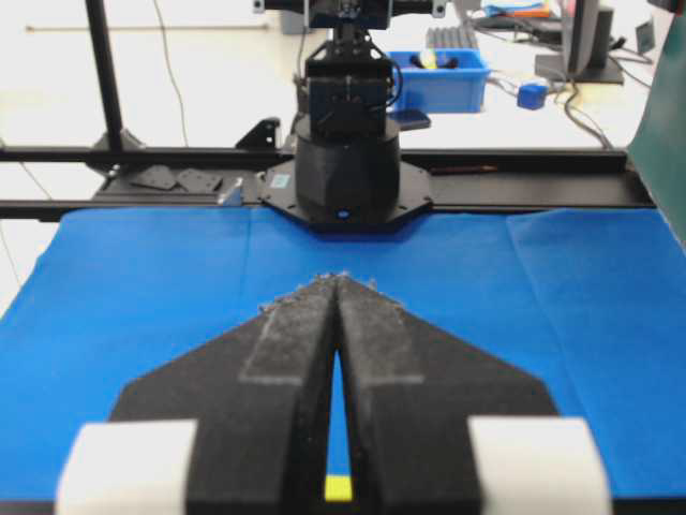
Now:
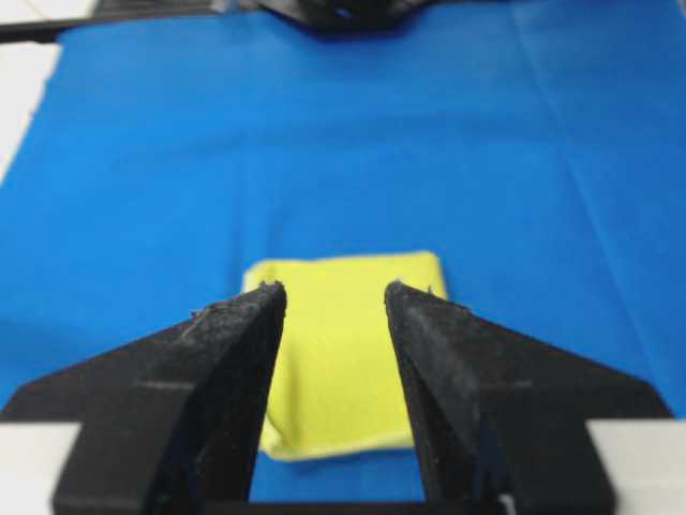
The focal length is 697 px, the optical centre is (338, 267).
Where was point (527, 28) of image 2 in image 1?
[522, 241]
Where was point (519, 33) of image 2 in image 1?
[514, 245]
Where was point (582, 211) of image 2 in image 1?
hidden
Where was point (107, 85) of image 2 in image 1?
[101, 266]
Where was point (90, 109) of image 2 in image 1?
[79, 289]
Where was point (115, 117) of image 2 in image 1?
[103, 298]
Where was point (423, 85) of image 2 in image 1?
[420, 288]
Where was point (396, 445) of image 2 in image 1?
out of view
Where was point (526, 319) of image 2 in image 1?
out of view
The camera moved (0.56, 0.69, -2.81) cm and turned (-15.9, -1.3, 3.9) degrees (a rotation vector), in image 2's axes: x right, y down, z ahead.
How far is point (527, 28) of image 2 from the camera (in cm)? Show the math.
Same point in image 1: (522, 241)
Lens distortion: small
Without the rotation = (522, 241) rotated by (15.9, 1.3, -3.9) degrees = (540, 25)
Parallax in x = 540 - 527 = 13 px
Pixels from centre = 540 - 338 = 202 px
Depth = (focal length × move right - pixels from centre × move ahead) / parallax = (697 × 0.56 - 202 × (-2.81)) / 13 = (390.32 - (-567.62)) / 13 = 957.94 / 13 = 73.7 cm
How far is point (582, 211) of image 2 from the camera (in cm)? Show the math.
Same point in image 1: hidden, so can't triangulate
Estimated depth ≈ 56.2 cm
